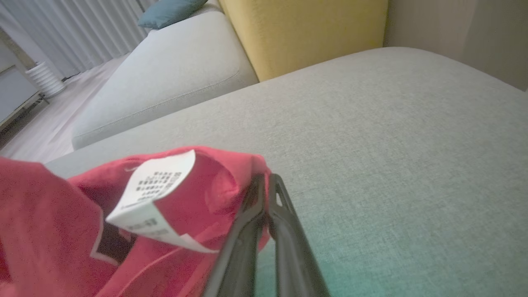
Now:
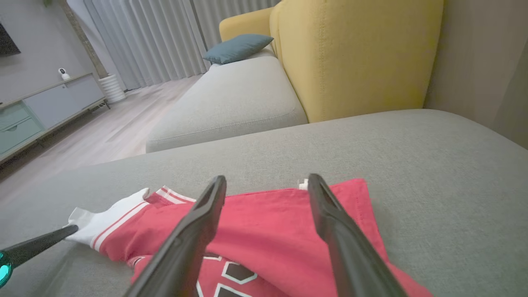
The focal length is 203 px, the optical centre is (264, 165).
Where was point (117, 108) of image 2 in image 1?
[57, 101]
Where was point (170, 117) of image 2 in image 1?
[94, 103]
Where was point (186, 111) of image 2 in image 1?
[112, 93]
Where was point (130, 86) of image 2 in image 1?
[68, 72]
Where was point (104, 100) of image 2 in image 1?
[40, 94]
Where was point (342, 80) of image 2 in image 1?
[284, 24]
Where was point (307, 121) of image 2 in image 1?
[257, 81]
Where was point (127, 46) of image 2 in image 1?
[51, 26]
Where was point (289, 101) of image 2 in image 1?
[232, 61]
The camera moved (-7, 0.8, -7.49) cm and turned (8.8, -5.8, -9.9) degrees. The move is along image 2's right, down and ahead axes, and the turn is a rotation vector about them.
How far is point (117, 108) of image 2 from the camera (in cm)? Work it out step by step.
In image 1: (57, 101)
Lens distortion: too large to triangulate
Depth by eye: about 268.8 cm
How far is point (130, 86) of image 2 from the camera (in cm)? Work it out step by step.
In image 1: (68, 72)
Lens distortion: too large to triangulate
Depth by eye: about 365.7 cm
